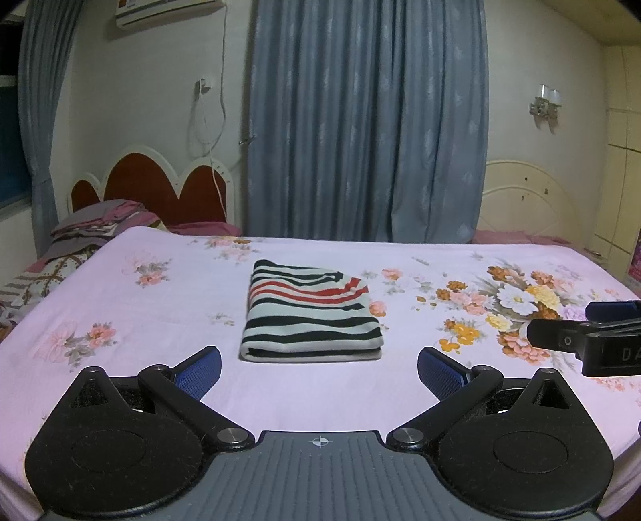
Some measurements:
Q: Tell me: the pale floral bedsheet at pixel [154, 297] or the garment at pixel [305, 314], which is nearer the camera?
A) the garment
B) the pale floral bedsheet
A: A
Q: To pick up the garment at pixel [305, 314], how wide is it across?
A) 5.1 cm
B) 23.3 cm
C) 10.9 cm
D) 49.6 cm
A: B
